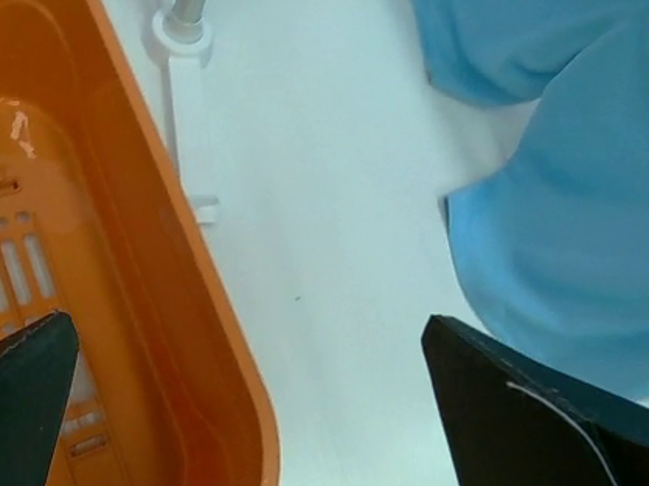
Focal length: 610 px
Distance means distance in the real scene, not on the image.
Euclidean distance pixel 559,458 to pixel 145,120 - 27.5 cm
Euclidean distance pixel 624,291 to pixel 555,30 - 23.0 cm
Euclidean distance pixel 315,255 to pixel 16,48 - 27.3 cm
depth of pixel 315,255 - 50.9 cm
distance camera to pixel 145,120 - 31.3 cm
